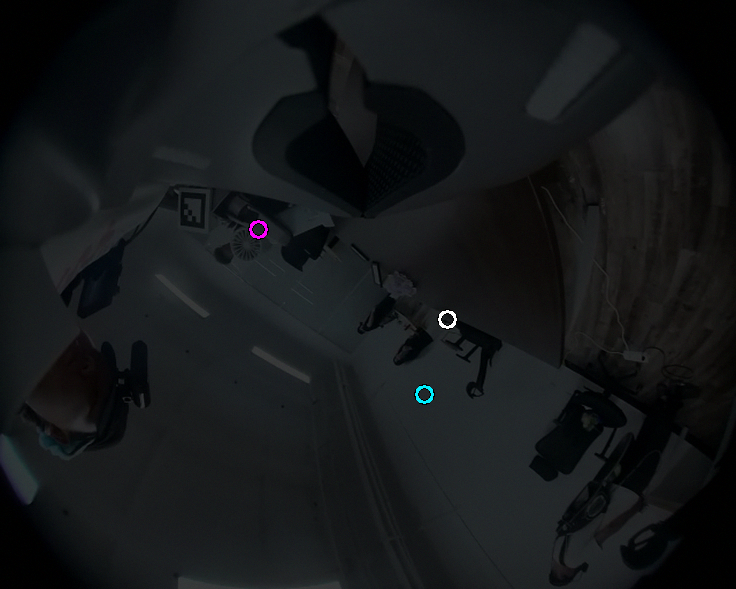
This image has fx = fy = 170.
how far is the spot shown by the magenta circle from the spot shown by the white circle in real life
About 2.94 metres
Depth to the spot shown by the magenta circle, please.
About 0.24 metres
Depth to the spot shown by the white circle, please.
About 2.71 metres
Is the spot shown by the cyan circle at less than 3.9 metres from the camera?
Yep
